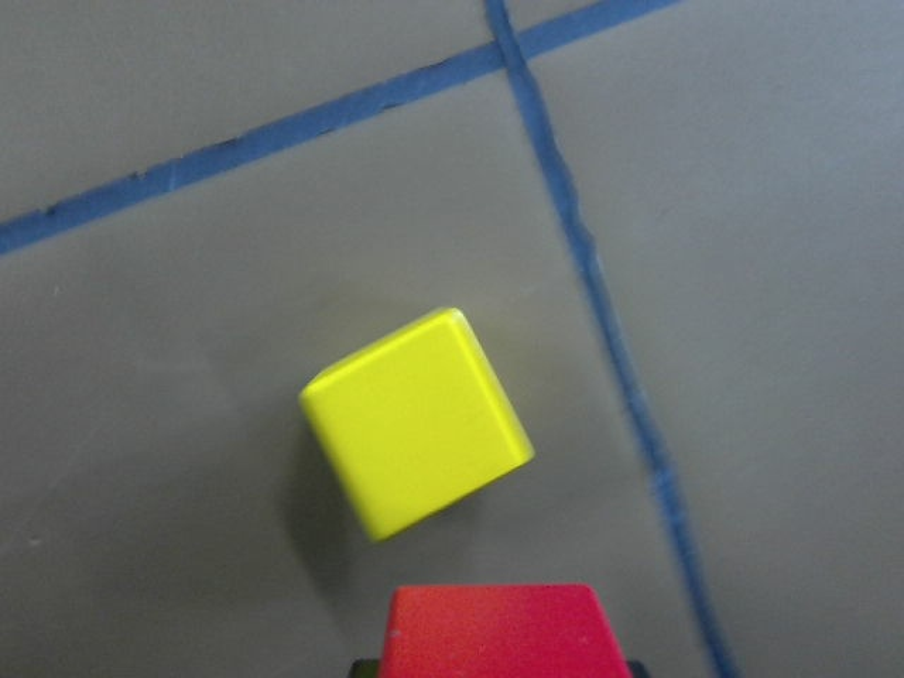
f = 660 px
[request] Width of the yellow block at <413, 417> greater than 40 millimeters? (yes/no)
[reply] yes
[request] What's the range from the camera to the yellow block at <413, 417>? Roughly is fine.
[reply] 7 inches
